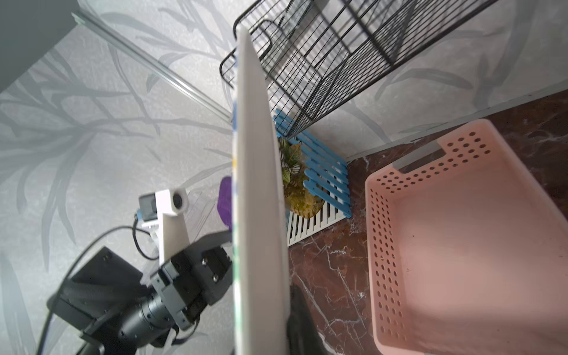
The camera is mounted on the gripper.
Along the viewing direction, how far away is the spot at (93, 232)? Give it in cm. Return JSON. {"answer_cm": 58.4}
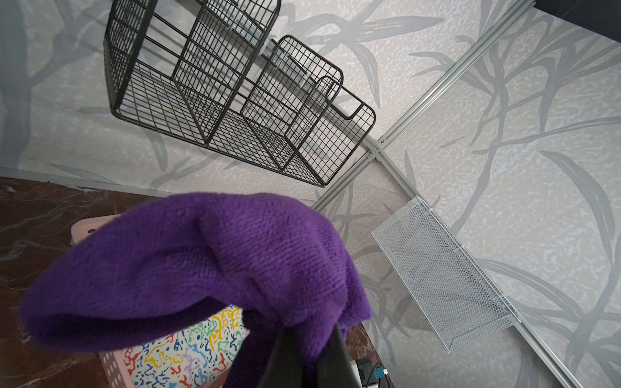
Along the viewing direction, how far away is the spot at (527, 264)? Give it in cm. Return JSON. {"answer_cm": 56.2}
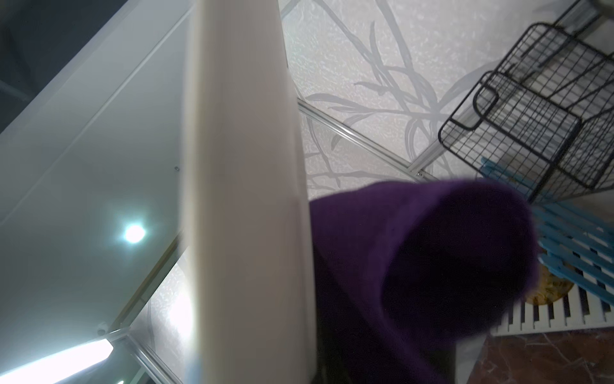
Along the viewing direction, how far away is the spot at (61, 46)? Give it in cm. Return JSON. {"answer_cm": 118.2}
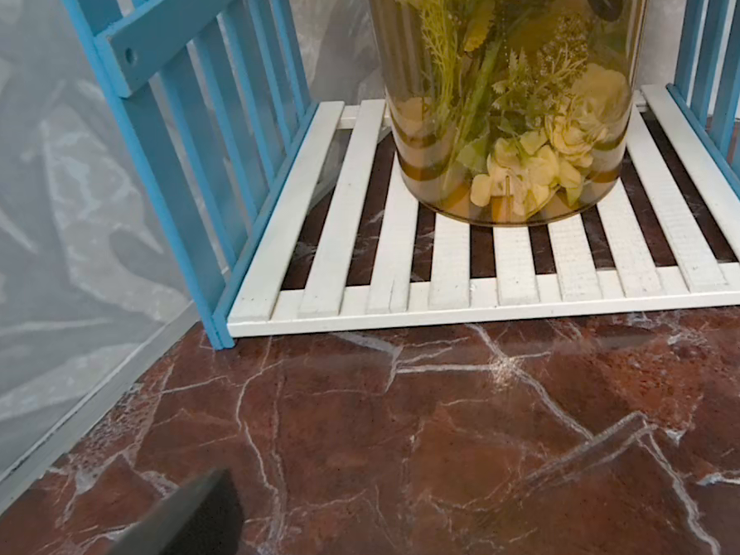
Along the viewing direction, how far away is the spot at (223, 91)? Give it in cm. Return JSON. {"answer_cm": 29.2}
